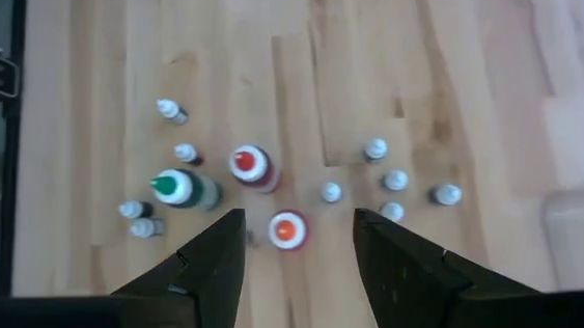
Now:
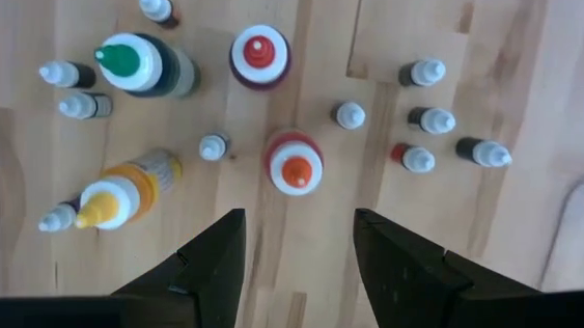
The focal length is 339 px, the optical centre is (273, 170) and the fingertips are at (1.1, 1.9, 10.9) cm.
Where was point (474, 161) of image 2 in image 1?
[441, 203]
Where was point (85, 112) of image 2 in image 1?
[148, 231]
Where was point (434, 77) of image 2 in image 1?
[378, 150]
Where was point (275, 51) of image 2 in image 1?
[256, 159]
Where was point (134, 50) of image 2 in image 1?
[173, 177]
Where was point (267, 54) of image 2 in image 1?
[249, 160]
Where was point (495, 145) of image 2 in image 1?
[448, 186]
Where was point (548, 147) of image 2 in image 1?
[505, 180]
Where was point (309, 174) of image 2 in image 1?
[295, 231]
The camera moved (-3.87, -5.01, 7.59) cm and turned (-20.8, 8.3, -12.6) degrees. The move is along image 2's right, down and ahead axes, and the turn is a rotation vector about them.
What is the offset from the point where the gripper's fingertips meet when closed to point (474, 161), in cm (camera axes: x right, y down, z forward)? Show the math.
Same point in image 1: (441, 203)
Lens distortion: small
Corrected for the turn = (441, 203) rotated by (20.8, -8.3, 12.6) degrees = (388, 110)
Shift in x = 388 - 474 = -86 px
Pixels from centre = 388 - 273 = 115 px
Depth = (focal length * move right - pixels from centre * move ahead) / shift = (339 * (-3.87) - 115 * 7.59) / (-86) = (-1311.93 - 872.85) / (-86) = -2184.78 / (-86) = 25.4 cm
Right of the camera ≈ 15.3 cm
Down from the camera ≈ -0.7 cm
Offset = (right, down, depth) - fingertips = (15.3, -0.7, 25.4) - (1.1, 1.9, 10.9) = (14.2, -2.6, 14.5) cm
If I closed now, would that point be between the fingertips? no
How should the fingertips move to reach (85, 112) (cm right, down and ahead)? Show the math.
Same point in image 1: (148, 231)
Lens distortion: small
Corrected for the turn = (148, 231) rotated by (20.8, -8.3, 12.6) degrees = (89, 70)
Shift in y = 70 - 112 = -42 px
Pixels from centre = 70 - 170 = -100 px
Depth = (focal length * move down - pixels from centre * move ahead) / shift = (339 * (-5.01) - (-100) * 7.59) / (-42) = (-1698.39 - (-759)) / (-42) = -939.39 / (-42) = 22.4 cm
Right of the camera ≈ -12.6 cm
Down from the camera ≈ -3.8 cm
Offset = (right, down, depth) - fingertips = (-12.6, -3.8, 22.4) - (1.1, 1.9, 10.9) = (-13.7, -5.7, 11.5) cm
If I closed now, would that point be between the fingertips? no
